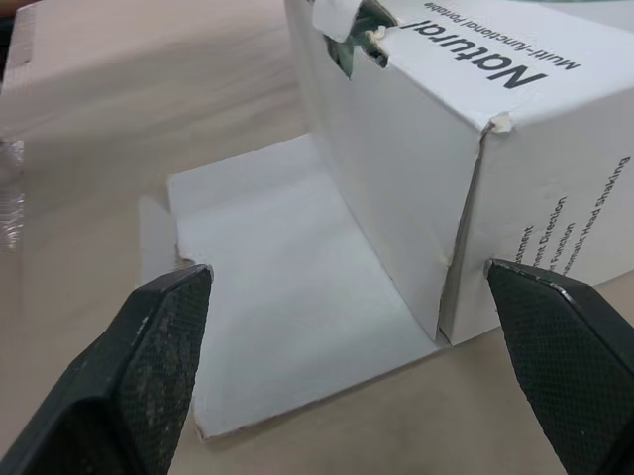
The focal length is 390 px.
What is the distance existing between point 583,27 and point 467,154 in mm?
52

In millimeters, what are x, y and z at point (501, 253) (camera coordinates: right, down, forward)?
(45, 3, 94)

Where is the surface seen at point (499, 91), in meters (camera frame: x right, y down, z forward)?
(0.036, -0.030, 0.075)

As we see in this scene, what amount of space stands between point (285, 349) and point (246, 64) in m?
0.23

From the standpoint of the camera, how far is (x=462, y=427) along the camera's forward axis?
0.338 feet

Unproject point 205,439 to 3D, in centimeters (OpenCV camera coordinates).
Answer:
(-3.3, 5.9, 11.6)

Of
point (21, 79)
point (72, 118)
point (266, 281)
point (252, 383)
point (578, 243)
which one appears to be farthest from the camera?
point (21, 79)

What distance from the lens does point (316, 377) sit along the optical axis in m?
0.12

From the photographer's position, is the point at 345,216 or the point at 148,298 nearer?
the point at 148,298

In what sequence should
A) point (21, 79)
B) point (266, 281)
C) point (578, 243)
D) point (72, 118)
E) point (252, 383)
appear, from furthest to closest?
1. point (21, 79)
2. point (72, 118)
3. point (266, 281)
4. point (252, 383)
5. point (578, 243)

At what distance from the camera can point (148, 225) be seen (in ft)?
0.61

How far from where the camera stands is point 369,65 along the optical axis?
0.340ft

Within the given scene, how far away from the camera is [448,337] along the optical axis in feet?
0.40

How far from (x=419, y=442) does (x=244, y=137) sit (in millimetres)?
178

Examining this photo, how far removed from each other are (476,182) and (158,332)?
6.5 centimetres

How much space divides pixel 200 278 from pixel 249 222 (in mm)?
82

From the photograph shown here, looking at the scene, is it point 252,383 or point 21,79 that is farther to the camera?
point 21,79

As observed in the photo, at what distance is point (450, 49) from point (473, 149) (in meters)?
0.04

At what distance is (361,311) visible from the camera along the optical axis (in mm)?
134

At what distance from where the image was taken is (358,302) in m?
0.14

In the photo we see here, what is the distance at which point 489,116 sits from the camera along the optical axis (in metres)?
0.07

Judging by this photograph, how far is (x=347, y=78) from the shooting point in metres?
0.12

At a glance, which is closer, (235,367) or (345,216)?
(235,367)
